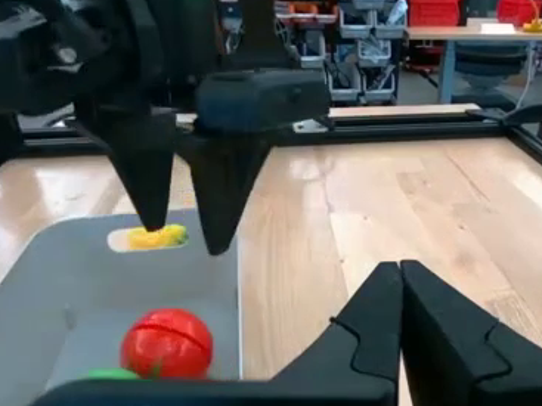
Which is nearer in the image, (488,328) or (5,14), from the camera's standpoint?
(488,328)

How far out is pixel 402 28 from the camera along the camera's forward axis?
2009 millimetres

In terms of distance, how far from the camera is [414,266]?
0.320ft

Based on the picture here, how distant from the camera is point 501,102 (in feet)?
8.657

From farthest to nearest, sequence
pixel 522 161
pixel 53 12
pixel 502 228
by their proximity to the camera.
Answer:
pixel 522 161 > pixel 502 228 > pixel 53 12

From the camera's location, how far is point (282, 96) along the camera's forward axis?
20.0 cm

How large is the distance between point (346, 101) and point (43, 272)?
201.5 centimetres

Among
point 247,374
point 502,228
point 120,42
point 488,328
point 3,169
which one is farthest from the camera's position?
point 3,169

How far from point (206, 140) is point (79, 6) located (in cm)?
7.6

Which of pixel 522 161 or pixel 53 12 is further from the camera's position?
pixel 522 161

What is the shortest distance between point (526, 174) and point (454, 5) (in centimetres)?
201.2

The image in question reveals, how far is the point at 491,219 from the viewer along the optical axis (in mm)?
473

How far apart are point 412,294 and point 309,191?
0.478 m

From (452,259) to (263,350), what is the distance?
194mm

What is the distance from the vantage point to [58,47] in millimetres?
205

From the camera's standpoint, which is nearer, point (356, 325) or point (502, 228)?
point (356, 325)

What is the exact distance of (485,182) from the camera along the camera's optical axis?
550mm

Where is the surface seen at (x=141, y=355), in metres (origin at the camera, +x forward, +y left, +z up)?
(0.291, 0.073, -0.088)

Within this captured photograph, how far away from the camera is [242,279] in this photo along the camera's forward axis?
0.415 meters

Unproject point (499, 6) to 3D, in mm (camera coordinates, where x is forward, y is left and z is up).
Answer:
(2385, -1229, 1061)

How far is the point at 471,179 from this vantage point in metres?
0.561

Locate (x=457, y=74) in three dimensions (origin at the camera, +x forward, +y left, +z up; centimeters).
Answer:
(276.2, -113.6, 78.7)

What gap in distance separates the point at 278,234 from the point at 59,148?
0.370 m
